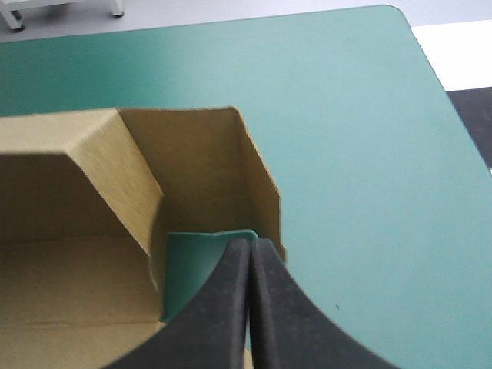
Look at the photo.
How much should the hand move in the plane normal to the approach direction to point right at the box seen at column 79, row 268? Move 17.9 cm left and 17.3 cm down.
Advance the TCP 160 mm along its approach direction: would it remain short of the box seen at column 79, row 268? Yes
